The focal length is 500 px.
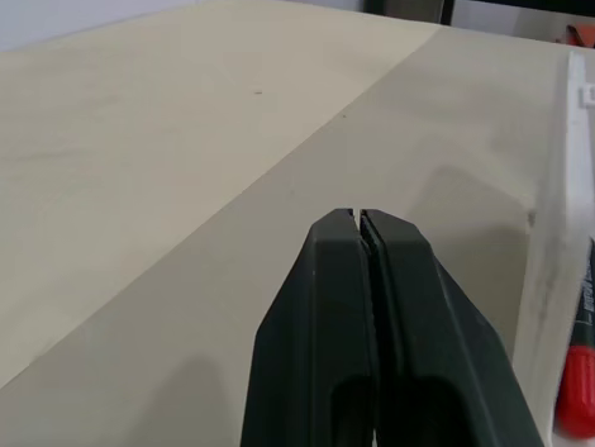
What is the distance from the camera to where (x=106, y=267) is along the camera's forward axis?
0.861ft

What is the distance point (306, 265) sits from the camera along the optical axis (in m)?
0.074

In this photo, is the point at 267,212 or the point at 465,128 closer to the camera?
the point at 267,212

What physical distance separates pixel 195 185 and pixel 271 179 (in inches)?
1.98

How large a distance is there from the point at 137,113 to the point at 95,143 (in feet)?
0.202

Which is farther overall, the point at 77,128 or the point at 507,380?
the point at 77,128

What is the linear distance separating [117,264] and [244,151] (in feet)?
0.468

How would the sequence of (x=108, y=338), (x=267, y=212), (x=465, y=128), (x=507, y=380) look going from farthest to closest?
(x=465, y=128)
(x=267, y=212)
(x=108, y=338)
(x=507, y=380)

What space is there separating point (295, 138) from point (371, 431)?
34.3cm

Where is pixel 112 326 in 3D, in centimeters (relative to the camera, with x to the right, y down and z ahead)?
(-8.3, 4.6, 23.0)

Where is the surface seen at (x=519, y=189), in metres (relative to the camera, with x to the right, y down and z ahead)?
(0.150, -0.023, 0.328)

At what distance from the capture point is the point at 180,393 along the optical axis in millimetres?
200

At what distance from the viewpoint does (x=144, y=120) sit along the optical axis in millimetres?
419

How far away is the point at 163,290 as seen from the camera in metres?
0.249

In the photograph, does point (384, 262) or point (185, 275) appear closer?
point (384, 262)

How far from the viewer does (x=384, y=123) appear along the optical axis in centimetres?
41.7

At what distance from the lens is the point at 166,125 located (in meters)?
0.409

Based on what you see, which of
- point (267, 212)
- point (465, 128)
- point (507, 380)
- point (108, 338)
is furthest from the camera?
point (465, 128)

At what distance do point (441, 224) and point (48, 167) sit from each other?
0.267 m

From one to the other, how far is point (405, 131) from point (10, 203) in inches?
11.35

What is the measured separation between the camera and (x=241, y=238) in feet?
0.925

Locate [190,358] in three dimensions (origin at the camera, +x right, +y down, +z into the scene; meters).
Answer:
(-0.045, 0.057, 0.214)

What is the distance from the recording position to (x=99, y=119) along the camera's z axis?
421 millimetres
